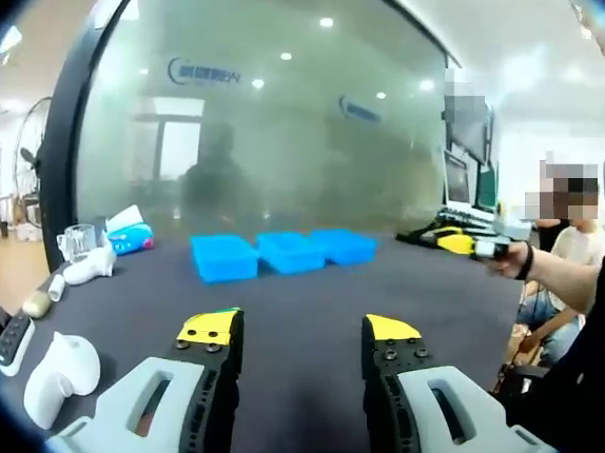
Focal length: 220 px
Q: Which one is closer up, the point at 315,228 or the point at 141,117?
A: the point at 141,117
Q: Please compute the straight-line distance between the point at 490,168 and the point at 315,228. Give it in cm.
A: about 120.8cm
Q: With the point at 399,299 as zero, what's the depth of the point at 490,168 (cm)?
A: about 63.5cm
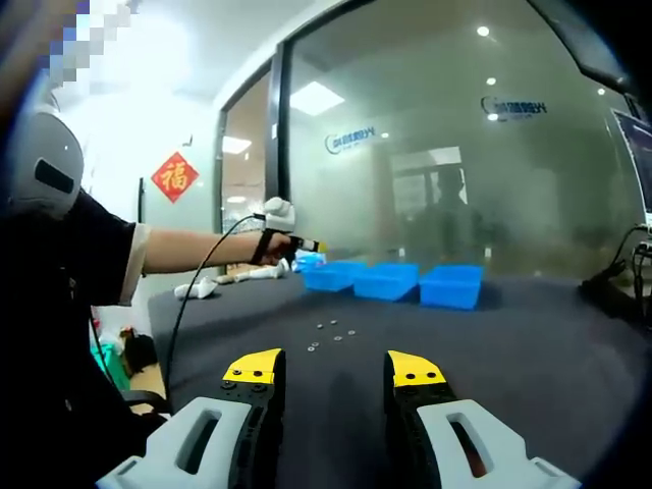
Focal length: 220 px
Q: Which one is closer up, the point at 163,286 or the point at 378,368?
A: the point at 378,368
Q: Please compute the straight-line distance between the point at 163,286 and the point at 378,368. Give it in cm.
A: about 182.6cm
Q: With the point at 480,330 as zero, what's the depth of the point at 439,146 (cm)?
A: about 33.0cm
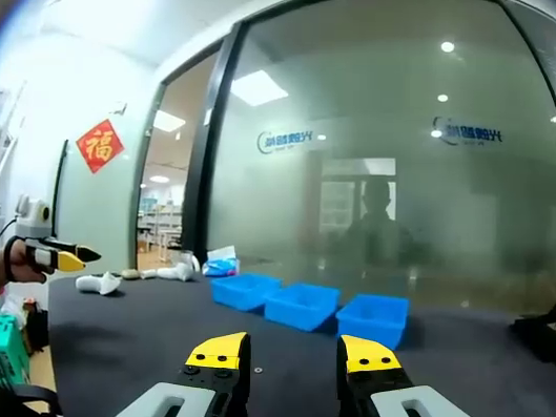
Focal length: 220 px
Q: Which one is closer up, the point at 469,145 or the point at 128,204?
A: the point at 469,145
Q: Please compute the straight-line distance between the point at 415,227 and the point at 469,145. Give it in cm.
A: about 31.3cm
Q: With the point at 468,157 as zero, what's the depth of the point at 421,124 (cm)?
A: about 8.9cm
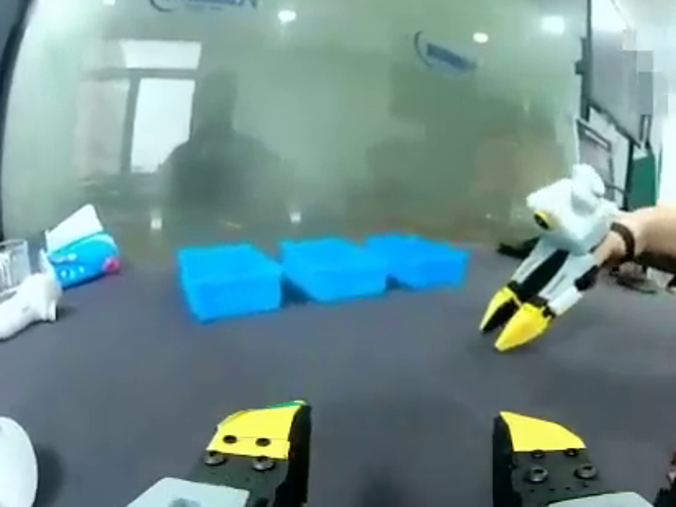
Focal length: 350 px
Q: Which one is closer up, the point at 246,123 or the point at 351,399?
A: the point at 351,399
Q: Please compute the straight-line distance between the point at 513,272 and the point at 169,314. Give it in cm.
A: about 63.5cm
Q: With the point at 169,314 as zero, what's the depth of the point at 198,203 (cm)?
A: about 23.6cm
